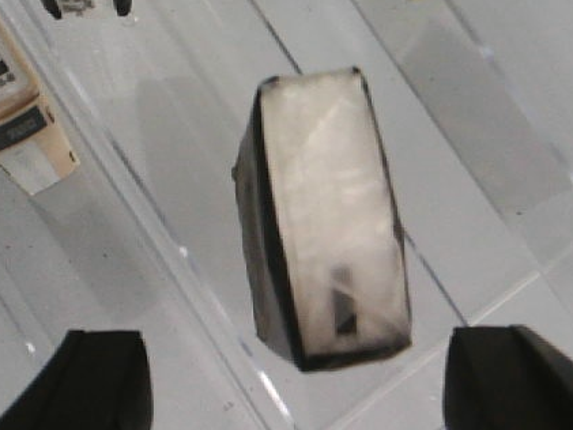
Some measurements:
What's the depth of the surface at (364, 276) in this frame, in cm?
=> 12.3 cm
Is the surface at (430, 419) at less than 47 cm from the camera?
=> yes
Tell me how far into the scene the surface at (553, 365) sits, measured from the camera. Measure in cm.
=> 9.6 cm
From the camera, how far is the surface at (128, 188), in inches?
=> 10.6 in
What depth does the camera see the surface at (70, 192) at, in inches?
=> 10.4 in
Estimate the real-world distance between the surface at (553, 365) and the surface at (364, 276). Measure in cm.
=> 3.7 cm
